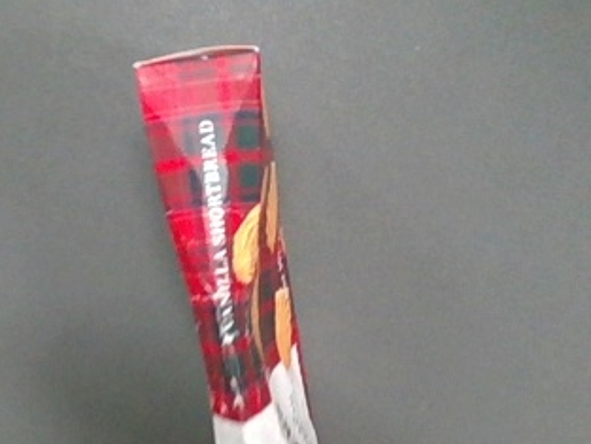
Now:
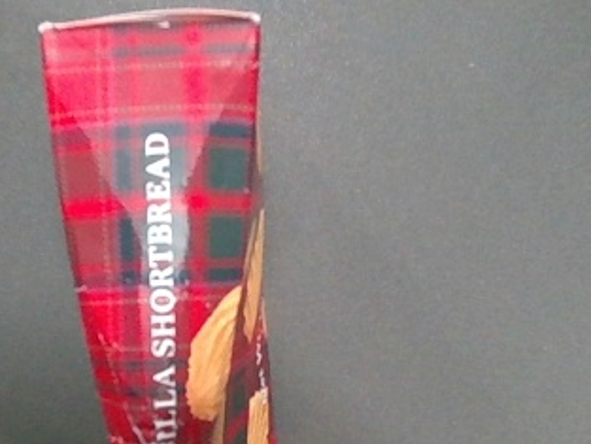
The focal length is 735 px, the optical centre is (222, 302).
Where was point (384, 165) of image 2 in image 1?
[360, 126]
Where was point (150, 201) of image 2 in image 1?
[205, 159]
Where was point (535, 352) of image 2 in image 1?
[480, 253]
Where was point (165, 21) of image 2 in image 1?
[204, 55]
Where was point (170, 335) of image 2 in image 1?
[222, 235]
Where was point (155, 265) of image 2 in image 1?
[211, 196]
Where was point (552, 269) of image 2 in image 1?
[488, 191]
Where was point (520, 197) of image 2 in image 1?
[460, 141]
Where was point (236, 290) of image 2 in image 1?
[258, 208]
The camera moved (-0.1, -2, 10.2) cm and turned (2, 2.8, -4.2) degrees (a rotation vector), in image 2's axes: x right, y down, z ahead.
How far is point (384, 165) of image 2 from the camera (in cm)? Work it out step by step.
In image 1: (360, 126)
Lens distortion: small
Without the rotation = (360, 126) rotated by (-2, -2.8, 4.2) degrees = (334, 163)
Shift in x = 334 − 384 = -50 px
Pixels from centre = 334 − 222 = 112 px
Depth = (focal length × move right − pixels from centre × move ahead) ÷ shift = (735 × (-0.1) − 112 × 10.2) ÷ (-50) = (-73.5 − 1142.4) ÷ (-50) = -1215.9 ÷ (-50) = 24.3 cm
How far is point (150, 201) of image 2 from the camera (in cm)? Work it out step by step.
In image 1: (205, 159)
Lens distortion: small
Without the rotation = (205, 159) rotated by (-2, -2.8, 4.2) degrees = (179, 183)
Shift in x = 179 − 150 = 29 px
Pixels from centre = 179 − 222 = -43 px
Depth = (focal length × move right − pixels from centre × move ahead) ÷ shift = (735 × (-0.1) − (-43) × 10.2) ÷ 29 = (-73.5 − (-438.6)) ÷ 29 = 365.1 ÷ 29 = 12.6 cm
